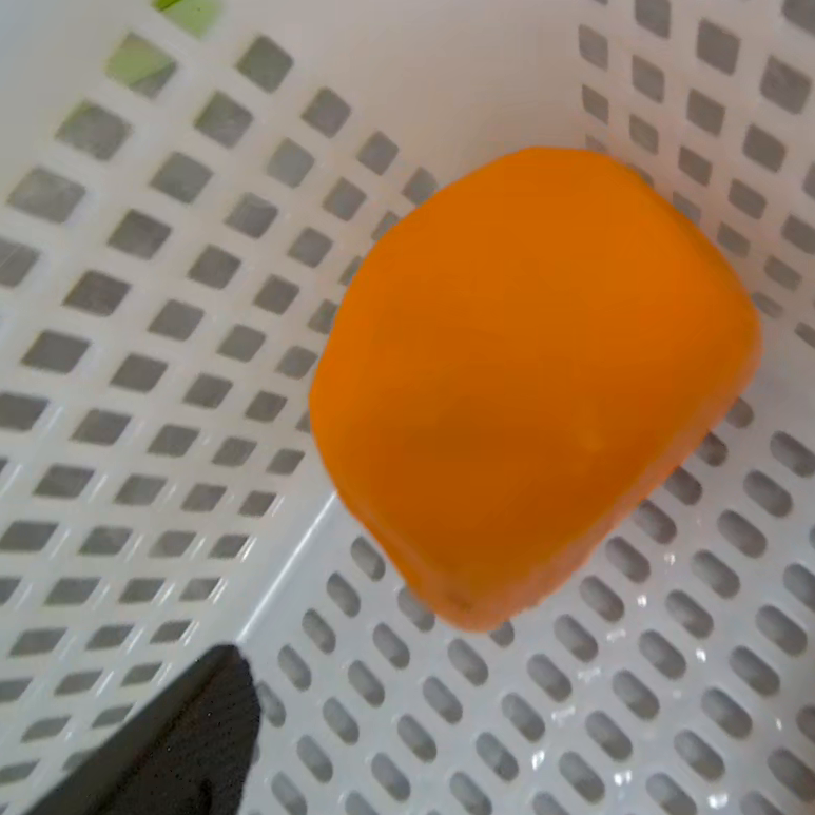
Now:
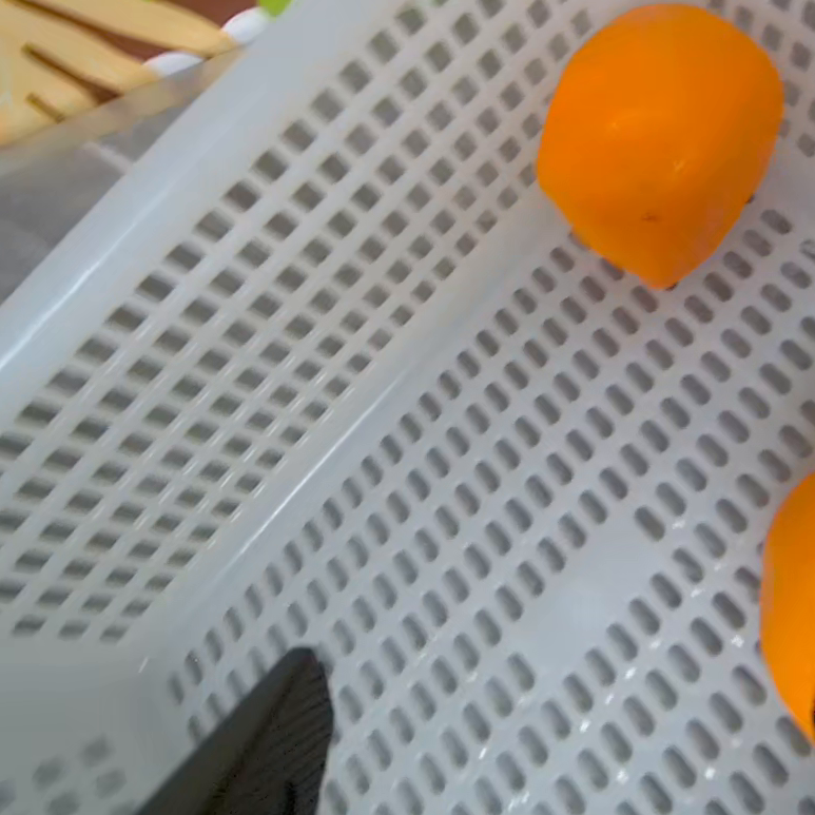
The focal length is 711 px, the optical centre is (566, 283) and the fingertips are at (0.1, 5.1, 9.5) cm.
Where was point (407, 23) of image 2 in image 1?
[40, 207]
